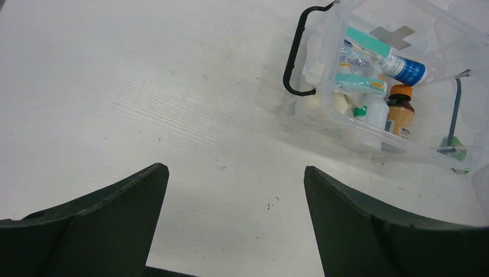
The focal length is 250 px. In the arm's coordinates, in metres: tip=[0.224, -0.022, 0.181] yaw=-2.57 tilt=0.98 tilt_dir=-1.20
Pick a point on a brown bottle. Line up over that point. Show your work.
Brown bottle: pixel (401, 111)
Spot straight below the gripper: (200, 163)
Error right in the picture ≈ 0.278 m
Error up in the picture ≈ 0.075 m
Picture right, in the arm's axes = (cos(yaw), sin(yaw)) = (cos(-2.57), sin(-2.57)) = (-0.841, -0.541)
Picture up, in the arm's axes = (-sin(yaw), cos(yaw)) = (0.541, -0.841)
Move = error right × picture right + error up × picture up = 0.278 × (-0.841, -0.541) + 0.075 × (0.541, -0.841) = (-0.193, -0.213) m
New position = tip + move = (0.224, -0.022) + (-0.193, -0.213) = (0.031, -0.235) m
Distance to move = √((-0.193)² + (-0.213)²) = 0.287 m
Lined up before the move (within 0.02 m)? 0.287 ≥ 0.02, so no
